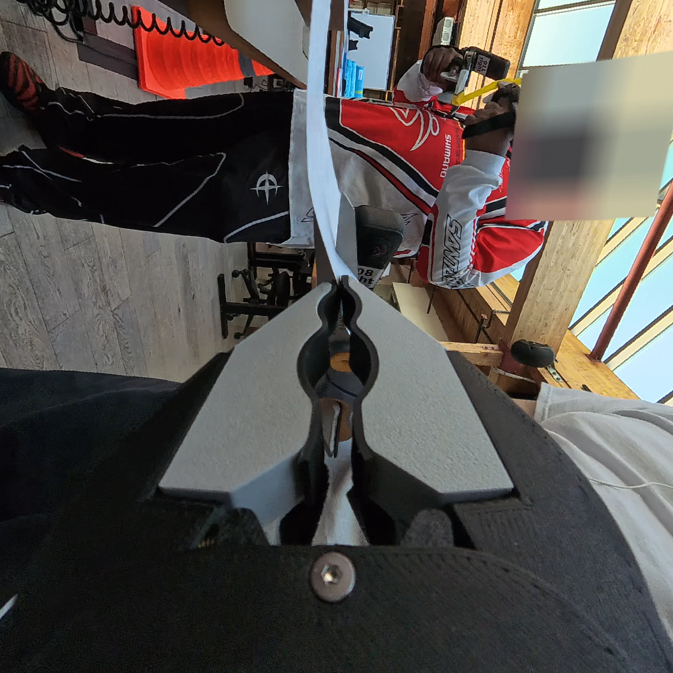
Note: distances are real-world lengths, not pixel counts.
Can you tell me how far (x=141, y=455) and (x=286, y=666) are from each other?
4.5 centimetres

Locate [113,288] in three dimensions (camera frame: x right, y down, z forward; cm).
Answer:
(-89.6, -20.1, 152.8)

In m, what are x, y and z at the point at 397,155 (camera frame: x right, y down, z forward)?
(0.129, -0.376, 0.747)

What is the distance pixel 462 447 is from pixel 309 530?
7.83 inches

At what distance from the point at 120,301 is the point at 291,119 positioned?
117.2 cm

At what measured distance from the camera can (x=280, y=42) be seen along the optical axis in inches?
22.72

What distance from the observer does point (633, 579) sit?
5.4cm

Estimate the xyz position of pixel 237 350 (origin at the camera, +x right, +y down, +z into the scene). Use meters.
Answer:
(-0.025, 0.003, 0.098)

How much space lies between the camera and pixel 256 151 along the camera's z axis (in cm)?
81.3

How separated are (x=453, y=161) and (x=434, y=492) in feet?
2.867

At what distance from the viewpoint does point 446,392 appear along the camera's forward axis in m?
0.084

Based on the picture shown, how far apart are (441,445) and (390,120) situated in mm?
870

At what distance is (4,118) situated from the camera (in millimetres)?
958

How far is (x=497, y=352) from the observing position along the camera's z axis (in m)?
4.184

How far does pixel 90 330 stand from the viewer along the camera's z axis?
140.5 cm

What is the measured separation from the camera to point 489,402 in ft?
0.266

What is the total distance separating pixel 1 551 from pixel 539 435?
0.333 meters

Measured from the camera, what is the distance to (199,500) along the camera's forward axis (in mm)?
66
